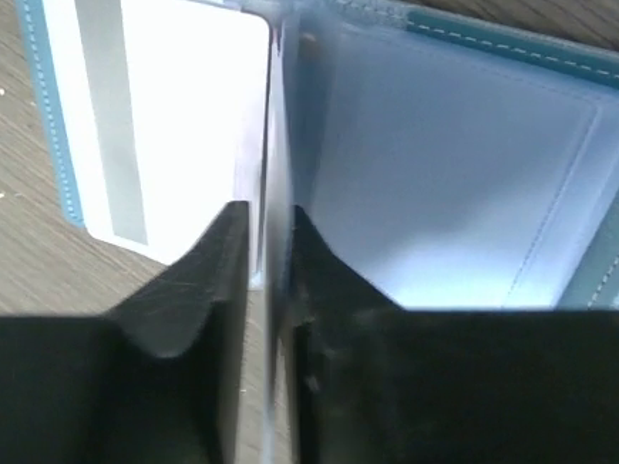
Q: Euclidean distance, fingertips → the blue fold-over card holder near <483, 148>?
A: 2.1 in
